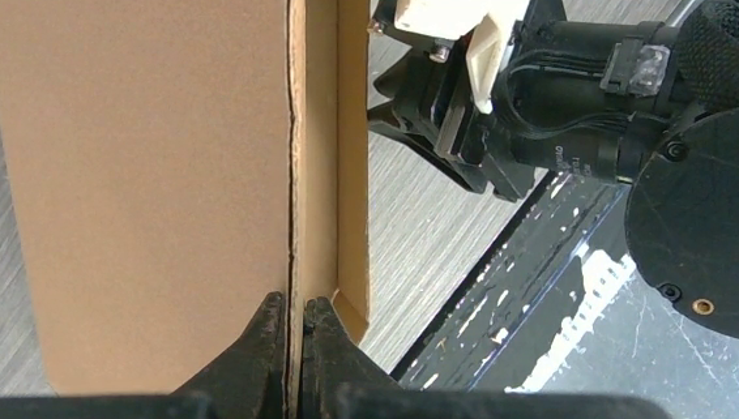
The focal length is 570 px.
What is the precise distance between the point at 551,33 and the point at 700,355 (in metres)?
0.485

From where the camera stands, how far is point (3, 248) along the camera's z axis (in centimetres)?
29.6

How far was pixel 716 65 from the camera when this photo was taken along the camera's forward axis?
147 mm

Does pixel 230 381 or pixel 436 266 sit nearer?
pixel 230 381

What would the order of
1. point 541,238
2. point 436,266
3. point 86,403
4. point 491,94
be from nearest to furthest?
point 86,403 < point 491,94 < point 436,266 < point 541,238

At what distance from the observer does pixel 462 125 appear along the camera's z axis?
0.204 metres

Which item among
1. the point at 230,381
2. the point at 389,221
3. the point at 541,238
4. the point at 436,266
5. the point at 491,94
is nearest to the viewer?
the point at 230,381

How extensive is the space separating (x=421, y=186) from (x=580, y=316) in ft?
0.661

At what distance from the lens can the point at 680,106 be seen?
0.189 meters

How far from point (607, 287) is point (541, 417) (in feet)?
1.665

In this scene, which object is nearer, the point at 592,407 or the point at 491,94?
the point at 592,407

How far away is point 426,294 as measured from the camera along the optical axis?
0.427 metres

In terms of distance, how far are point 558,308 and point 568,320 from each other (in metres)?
0.017

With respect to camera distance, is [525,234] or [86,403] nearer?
[86,403]

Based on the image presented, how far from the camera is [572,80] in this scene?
0.672 ft

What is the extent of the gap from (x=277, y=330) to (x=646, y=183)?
0.092 m

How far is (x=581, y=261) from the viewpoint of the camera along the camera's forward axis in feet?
1.579

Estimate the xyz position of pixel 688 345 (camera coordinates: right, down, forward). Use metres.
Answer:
(0.300, 0.129, 0.564)

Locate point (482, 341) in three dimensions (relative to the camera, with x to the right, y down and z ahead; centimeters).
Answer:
(8.9, 10.6, 46.0)

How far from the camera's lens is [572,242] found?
472 millimetres

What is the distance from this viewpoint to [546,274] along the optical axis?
1.539 feet

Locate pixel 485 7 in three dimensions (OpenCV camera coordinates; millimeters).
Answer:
(27, -48, 141)

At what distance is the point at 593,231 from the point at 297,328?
41.6cm
